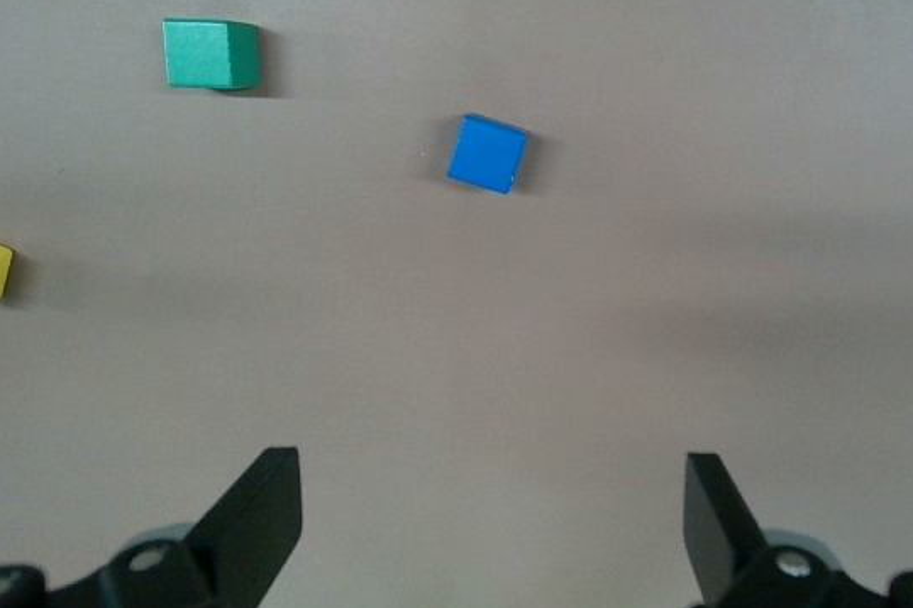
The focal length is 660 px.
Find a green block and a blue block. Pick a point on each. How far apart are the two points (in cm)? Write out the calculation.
Green block: pixel (212, 55), depth: about 48.0 cm
Blue block: pixel (488, 156), depth: about 50.6 cm
Gap in the image plane: about 21.4 cm
Depth gap = 50.6 - 48.0 = 2.6 cm
Total distance = sqrt(gap in the image plane^2 + depth gap^2) = sqrt(21.4^2 + 2.6^2) = 21.6 cm
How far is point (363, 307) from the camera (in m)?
0.579
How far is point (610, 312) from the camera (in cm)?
58.0
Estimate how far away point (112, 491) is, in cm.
62.0
